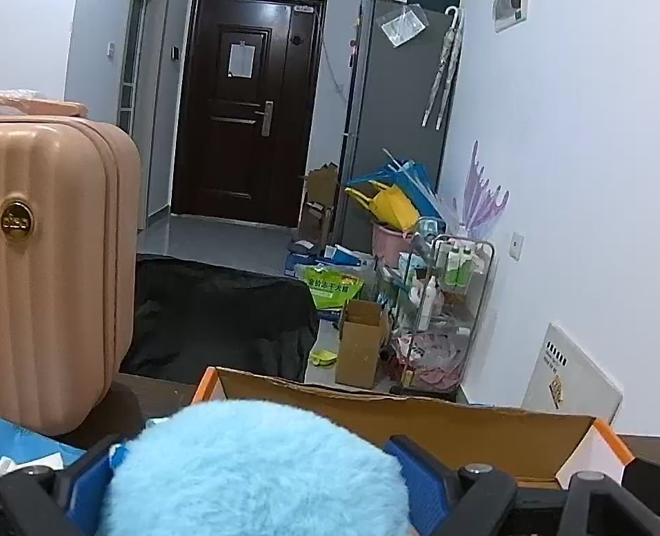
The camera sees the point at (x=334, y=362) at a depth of 2.210 m.
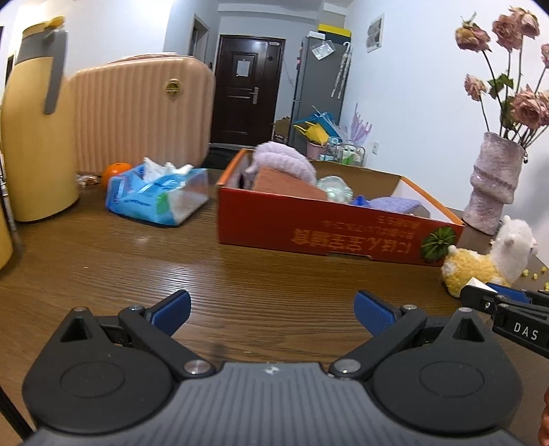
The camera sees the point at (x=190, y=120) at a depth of 0.394 m.
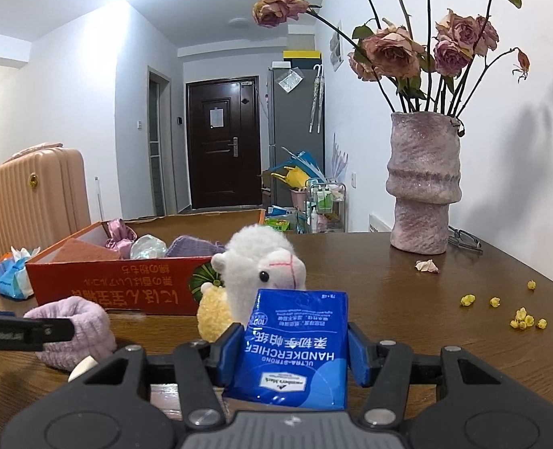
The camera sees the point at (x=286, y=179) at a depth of 2.708 m.
